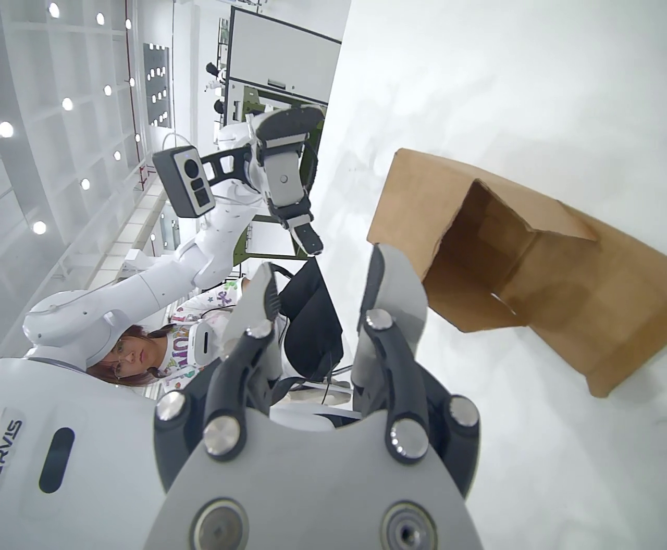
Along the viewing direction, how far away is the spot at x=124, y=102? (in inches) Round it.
approx. 214 in
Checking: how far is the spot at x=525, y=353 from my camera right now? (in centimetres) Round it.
approx. 17 cm
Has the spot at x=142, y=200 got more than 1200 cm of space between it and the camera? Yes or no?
no
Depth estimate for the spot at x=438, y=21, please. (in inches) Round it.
approx. 10 in
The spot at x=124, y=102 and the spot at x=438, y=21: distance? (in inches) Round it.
approx. 312 in
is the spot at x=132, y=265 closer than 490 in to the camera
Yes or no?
yes
